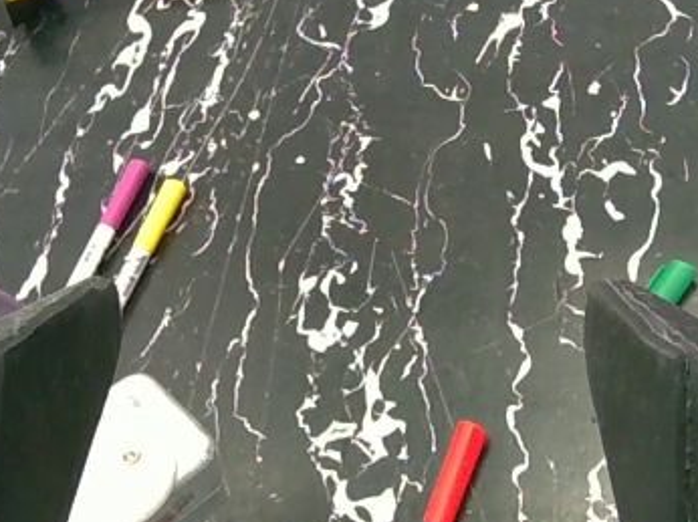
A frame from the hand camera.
A person faces the camera. To push the red cap near (x=469, y=438) toward the green cap near (x=676, y=279), which way should they slide it, their left or right? Answer: left
In the camera view, does sliding the green cap near (x=676, y=279) away from the red cap near (x=469, y=438) mean moving it left or right? Answer: right
If this photo were rotated 180 degrees, which would then sit nearer the top edge, the green cap near (x=676, y=279) or the red cap near (x=469, y=438)? Answer: the red cap
